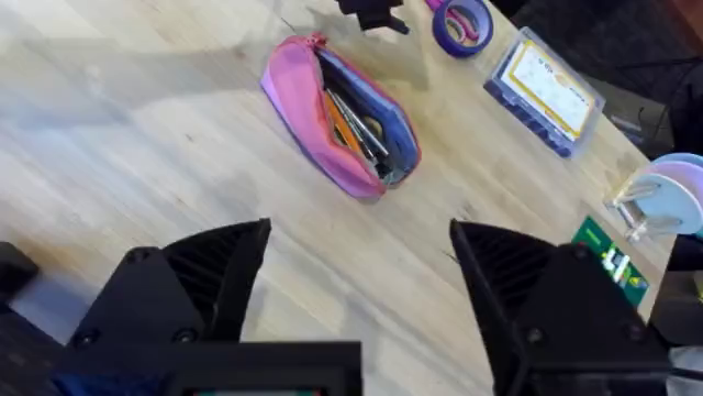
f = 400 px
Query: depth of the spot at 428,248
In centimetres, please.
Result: 55.4
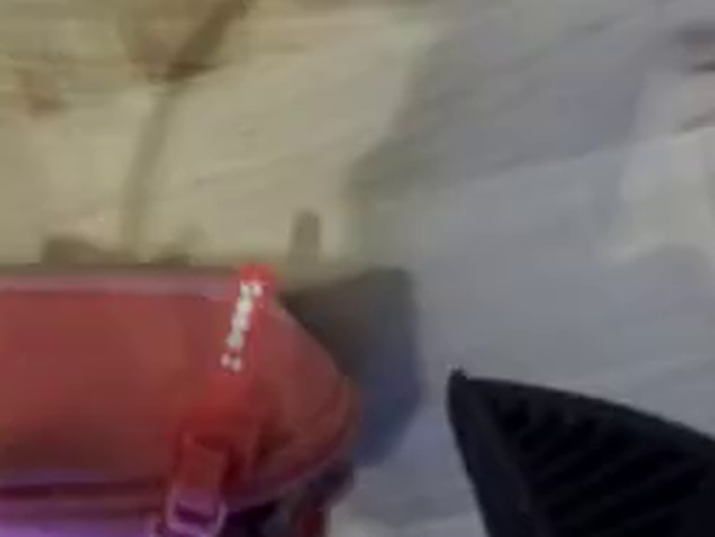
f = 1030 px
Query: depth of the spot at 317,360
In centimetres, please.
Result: 24.3
